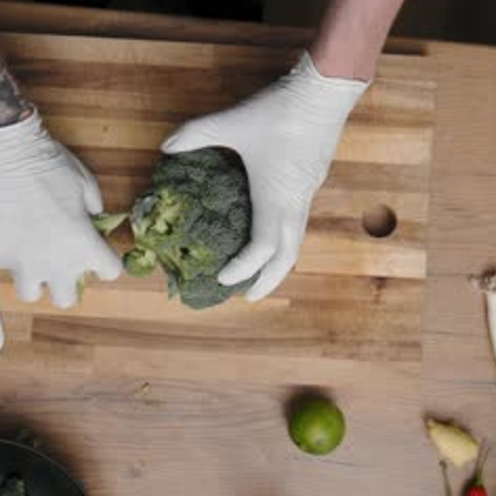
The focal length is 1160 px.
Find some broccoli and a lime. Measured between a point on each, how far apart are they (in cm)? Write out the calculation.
Broccoli: pixel (192, 223), depth ≈ 87.2 cm
Lime: pixel (316, 425), depth ≈ 92.4 cm
Offset in the image plane ≈ 18.9 cm
Depth offset = 92.4 − 87.2 = 5.2 cm
Straight-line distance = √(offset in the image plane² + depth offset²) = √(18.9² + 5.2²) = 19.6 cm
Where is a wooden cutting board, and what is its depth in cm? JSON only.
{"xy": [120, 152], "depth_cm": 95.7}
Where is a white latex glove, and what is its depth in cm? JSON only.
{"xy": [278, 162], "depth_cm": 92.3}
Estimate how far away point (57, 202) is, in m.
0.92
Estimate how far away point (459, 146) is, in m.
0.98
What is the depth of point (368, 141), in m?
0.96
